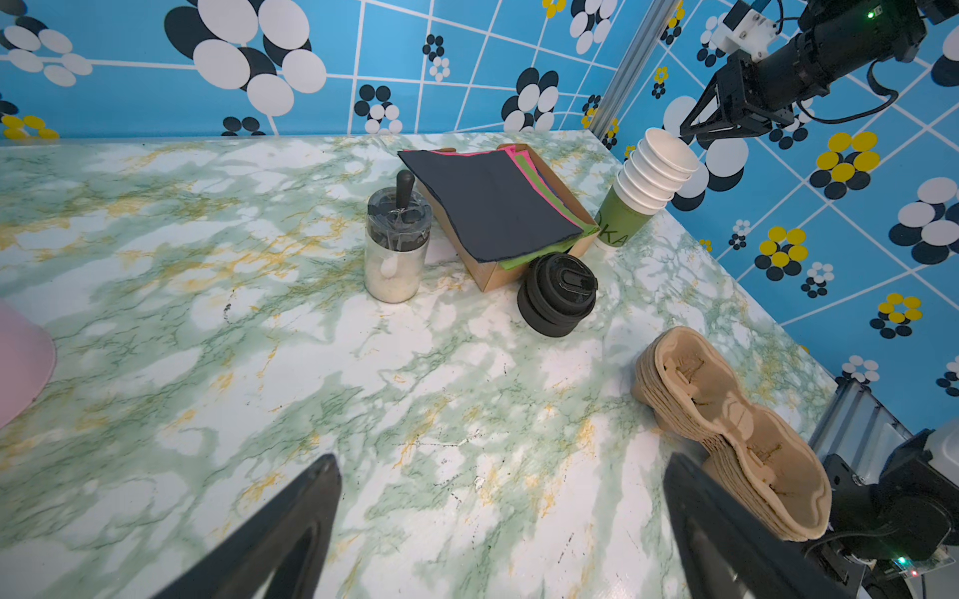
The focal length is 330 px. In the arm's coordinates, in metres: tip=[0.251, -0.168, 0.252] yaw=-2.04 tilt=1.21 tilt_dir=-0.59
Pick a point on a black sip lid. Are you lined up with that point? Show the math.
Black sip lid: at (557, 290)
Where the gripper would land if lowered straight down: (399, 552)
Offset right in the image ≈ 0.133 m
Offset up in the image ≈ 0.230 m
Image right, in the arm's axes = (cos(yaw), sin(yaw)) = (cos(-2.04), sin(-2.04)) = (-0.452, -0.892)
Image up, in the arm's axes = (-sin(yaw), cos(yaw)) = (0.892, -0.452)
Move = offset right × image right + offset up × image up = 0.133 × (-0.452, -0.892) + 0.230 × (0.892, -0.452) = (0.145, -0.223) m
Goal = tip + move = (0.251, -0.168) + (0.145, -0.223) = (0.396, -0.391) m
Length of the move = √(0.145² + (-0.223)²) = 0.266 m
Lined up (within 0.02 m)? 0.266 ≥ 0.02, so no
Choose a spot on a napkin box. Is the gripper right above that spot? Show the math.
Napkin box: at (491, 275)
Where the gripper would land if lowered straight down: (399, 552)
Offset right in the image ≈ 0.059 m
Offset up in the image ≈ 0.253 m
Image right, in the arm's axes = (cos(yaw), sin(yaw)) = (cos(-2.04), sin(-2.04)) = (-0.452, -0.892)
Image up, in the arm's axes = (-sin(yaw), cos(yaw)) = (0.892, -0.452)
Move = offset right × image right + offset up × image up = 0.059 × (-0.452, -0.892) + 0.253 × (0.892, -0.452) = (0.199, -0.167) m
Goal = tip + move = (0.251, -0.168) + (0.199, -0.167) = (0.450, -0.335) m
Length of the move = √(0.199² + (-0.167)²) = 0.260 m
Lined up (within 0.02 m)? 0.260 ≥ 0.02, so no
